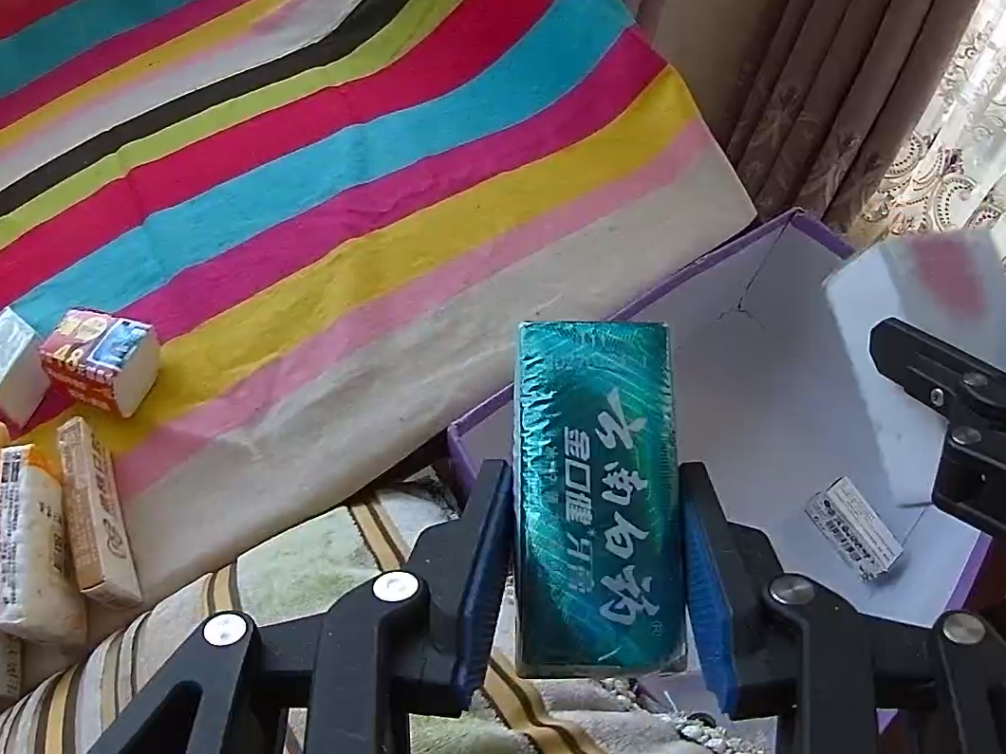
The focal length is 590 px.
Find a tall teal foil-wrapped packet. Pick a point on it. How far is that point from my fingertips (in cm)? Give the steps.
Where the fingertips would meet: at (589, 476), depth: about 13.1 cm
Tall teal foil-wrapped packet: at (597, 462), depth: about 10.2 cm
Forward = object depth - fingertip depth = 10.2 - 13.1 = -2.9 cm
Right of the fingertips: about 0.2 cm
Down from the fingertips: about -1.0 cm
Total distance = sqrt(forward^2 + right^2 + down^2) = sqrt((-2.9)^2 + 0.2^2 + (-1.0)^2) = 3.1 cm
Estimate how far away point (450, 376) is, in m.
0.27
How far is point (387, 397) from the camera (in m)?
0.25
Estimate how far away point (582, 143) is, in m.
0.40
